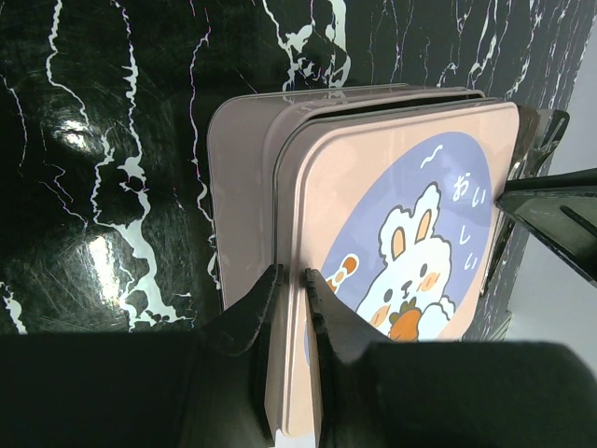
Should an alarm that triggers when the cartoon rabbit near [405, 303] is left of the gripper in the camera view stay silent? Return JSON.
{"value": "yes"}
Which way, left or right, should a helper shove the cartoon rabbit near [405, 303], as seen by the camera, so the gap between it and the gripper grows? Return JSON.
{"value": "right"}
